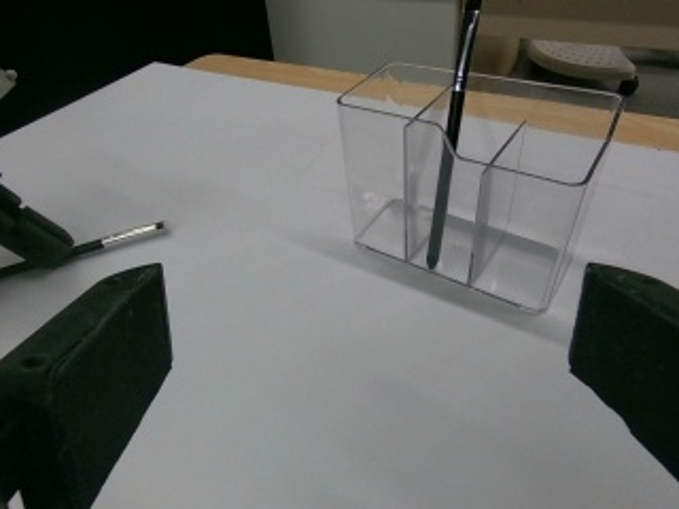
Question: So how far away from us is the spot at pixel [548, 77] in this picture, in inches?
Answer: Roughly 70.8 inches.

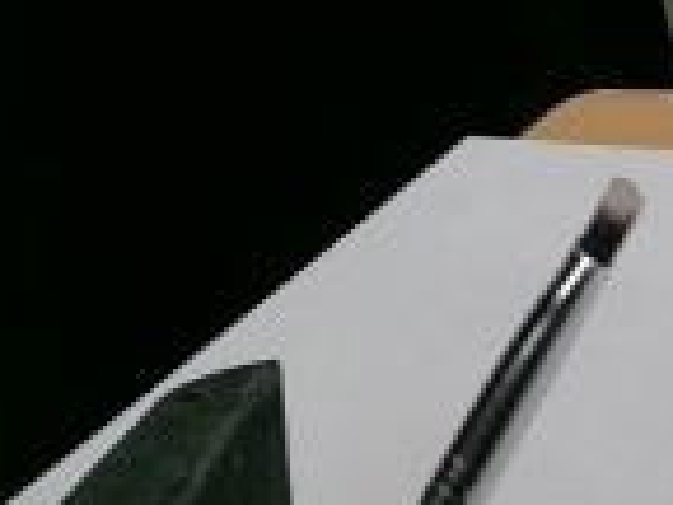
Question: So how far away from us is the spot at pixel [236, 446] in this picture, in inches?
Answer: Roughly 3.6 inches.

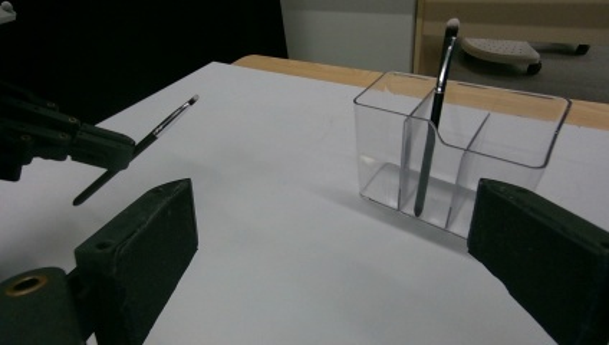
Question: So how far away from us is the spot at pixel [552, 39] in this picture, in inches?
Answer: Roughly 44.1 inches.

